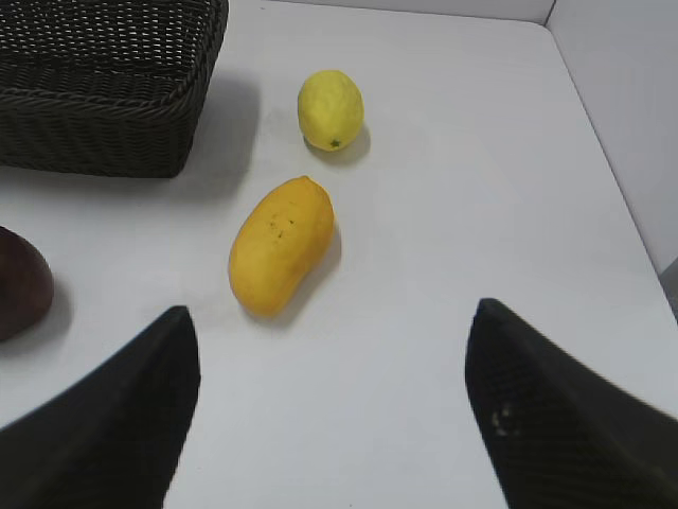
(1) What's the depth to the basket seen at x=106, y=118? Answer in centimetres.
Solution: About 38.4 centimeters.
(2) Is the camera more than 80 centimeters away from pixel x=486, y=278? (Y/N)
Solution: N
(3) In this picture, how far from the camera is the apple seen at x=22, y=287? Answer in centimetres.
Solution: 33.8 centimeters, roughly.
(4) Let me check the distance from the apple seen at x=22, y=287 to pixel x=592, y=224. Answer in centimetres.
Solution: Roughly 45.3 centimeters in a straight line.
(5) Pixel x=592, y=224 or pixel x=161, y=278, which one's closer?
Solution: Pixel x=161, y=278, it seems.
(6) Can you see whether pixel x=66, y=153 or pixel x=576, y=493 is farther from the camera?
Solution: The farther one is pixel x=66, y=153.
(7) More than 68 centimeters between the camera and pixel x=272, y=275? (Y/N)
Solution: N
